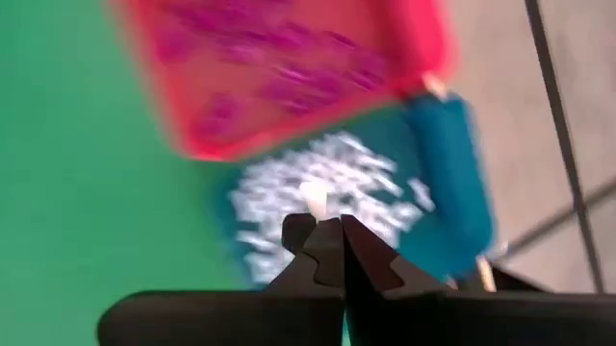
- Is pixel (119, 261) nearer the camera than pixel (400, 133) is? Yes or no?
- Yes
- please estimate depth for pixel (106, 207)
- 23.4 cm
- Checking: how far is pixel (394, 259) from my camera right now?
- 7.2 cm
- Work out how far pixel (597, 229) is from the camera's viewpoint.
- 147.6 cm
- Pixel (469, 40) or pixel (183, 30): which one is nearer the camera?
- Pixel (183, 30)
